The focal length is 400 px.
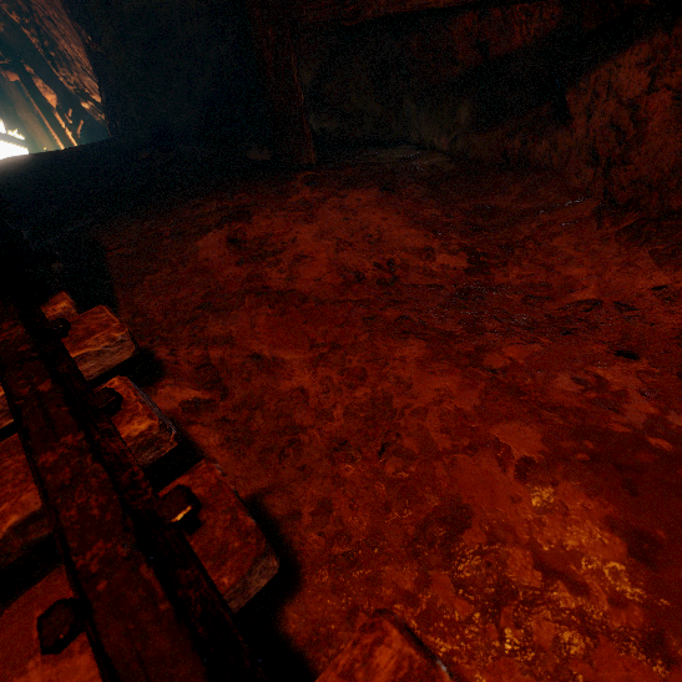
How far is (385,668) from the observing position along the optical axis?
48 cm

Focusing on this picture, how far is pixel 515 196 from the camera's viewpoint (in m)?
1.93

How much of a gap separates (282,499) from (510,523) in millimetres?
542

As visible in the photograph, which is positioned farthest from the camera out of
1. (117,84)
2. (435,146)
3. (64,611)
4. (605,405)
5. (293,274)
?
(117,84)

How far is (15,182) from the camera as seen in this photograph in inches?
156

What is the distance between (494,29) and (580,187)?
104cm

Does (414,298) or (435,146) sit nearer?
(414,298)

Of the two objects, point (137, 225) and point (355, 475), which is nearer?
point (355, 475)

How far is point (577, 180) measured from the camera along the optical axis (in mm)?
1704

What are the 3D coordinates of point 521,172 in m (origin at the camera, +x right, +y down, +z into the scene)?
(0.95, -0.88, 2.05)

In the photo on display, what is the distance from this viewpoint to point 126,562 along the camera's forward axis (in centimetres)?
55

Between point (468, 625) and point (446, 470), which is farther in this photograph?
point (446, 470)

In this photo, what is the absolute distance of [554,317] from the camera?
1310 millimetres

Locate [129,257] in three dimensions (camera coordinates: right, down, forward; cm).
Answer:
(-109, -43, 212)

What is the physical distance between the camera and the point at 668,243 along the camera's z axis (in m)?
1.29

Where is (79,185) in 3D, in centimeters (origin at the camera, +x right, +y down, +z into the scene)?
(-242, -145, 384)

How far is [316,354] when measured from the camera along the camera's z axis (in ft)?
4.62

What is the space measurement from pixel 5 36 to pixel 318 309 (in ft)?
33.8

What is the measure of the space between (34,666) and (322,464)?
642 millimetres

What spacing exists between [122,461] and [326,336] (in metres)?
0.82

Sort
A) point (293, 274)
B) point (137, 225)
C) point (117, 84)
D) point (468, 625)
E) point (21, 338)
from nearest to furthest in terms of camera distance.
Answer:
point (468, 625) → point (21, 338) → point (293, 274) → point (137, 225) → point (117, 84)

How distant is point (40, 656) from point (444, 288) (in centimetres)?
148

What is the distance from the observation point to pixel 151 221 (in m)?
2.43
